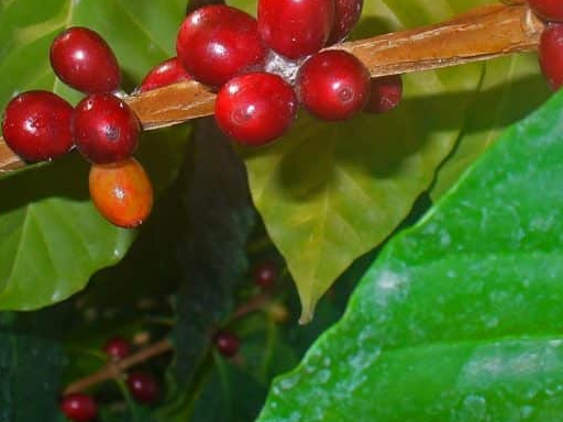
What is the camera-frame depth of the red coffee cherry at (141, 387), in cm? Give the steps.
Edges: (143, 370), (144, 405)
Physical size parallel to the image plane ~ 2.0 cm
Size in pixels = sqrt((144 - 143)**2 + (405 - 370)**2) = 35 px
Focal length ~ 860 px
Depth = focal length * physical size / size in pixels = 860 * 2.0 / 35 = 49.1 cm
